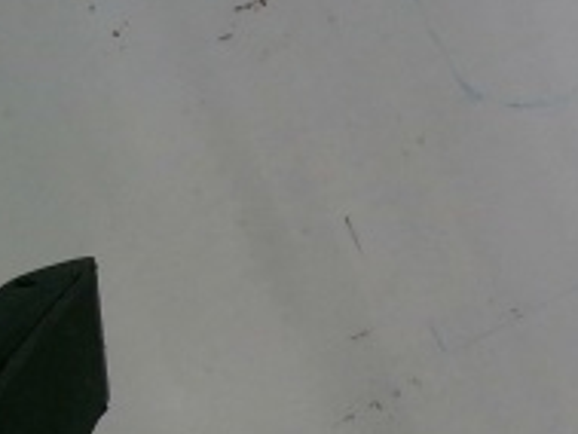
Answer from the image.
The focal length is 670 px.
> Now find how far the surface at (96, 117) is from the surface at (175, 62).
~36 millimeters
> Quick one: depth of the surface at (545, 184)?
~259 millimeters
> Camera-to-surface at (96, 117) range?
~255 millimeters
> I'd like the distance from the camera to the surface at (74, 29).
~257 millimeters
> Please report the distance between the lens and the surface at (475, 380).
~252 millimeters
